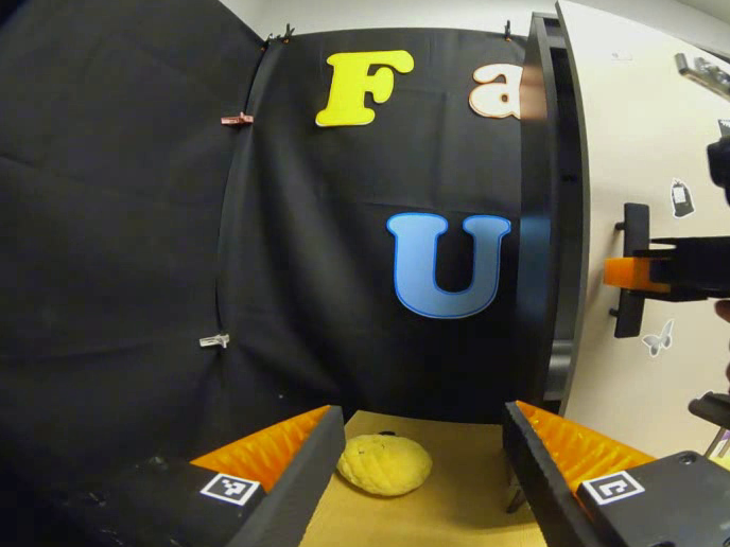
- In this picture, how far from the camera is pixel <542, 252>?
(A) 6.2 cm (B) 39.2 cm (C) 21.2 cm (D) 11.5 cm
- B
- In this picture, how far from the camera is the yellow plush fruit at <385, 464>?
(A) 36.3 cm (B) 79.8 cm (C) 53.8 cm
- C
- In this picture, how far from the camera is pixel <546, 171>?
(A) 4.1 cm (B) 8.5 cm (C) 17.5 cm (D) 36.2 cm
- D
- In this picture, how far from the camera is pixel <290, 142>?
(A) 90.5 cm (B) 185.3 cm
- A
